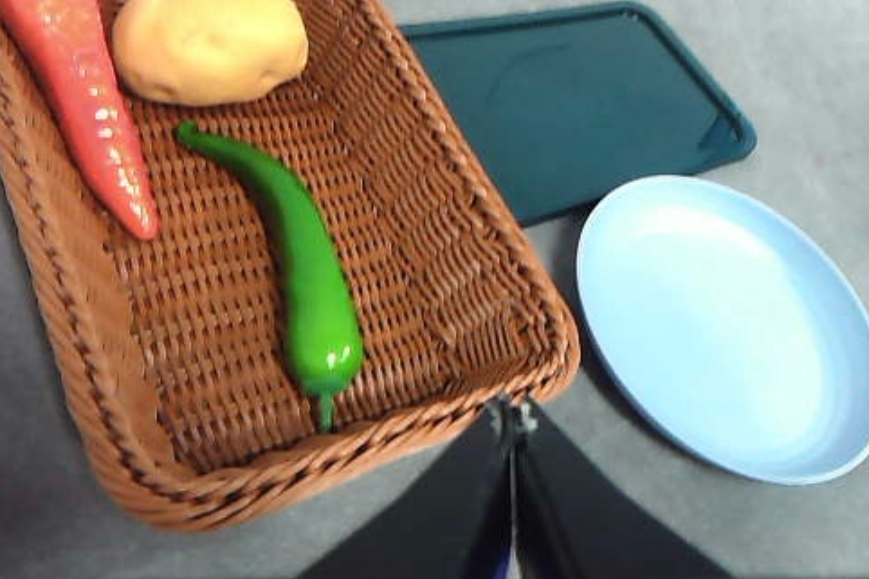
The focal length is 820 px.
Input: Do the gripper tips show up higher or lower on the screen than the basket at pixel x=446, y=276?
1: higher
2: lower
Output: 2
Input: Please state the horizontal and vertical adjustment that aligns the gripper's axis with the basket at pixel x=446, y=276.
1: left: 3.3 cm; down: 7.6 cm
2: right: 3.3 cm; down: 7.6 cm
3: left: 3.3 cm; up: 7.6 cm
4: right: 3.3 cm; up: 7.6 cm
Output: 1
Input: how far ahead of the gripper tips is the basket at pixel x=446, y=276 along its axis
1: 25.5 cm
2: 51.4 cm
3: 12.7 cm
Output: 1
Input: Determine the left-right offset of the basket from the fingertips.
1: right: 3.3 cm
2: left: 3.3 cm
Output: 2
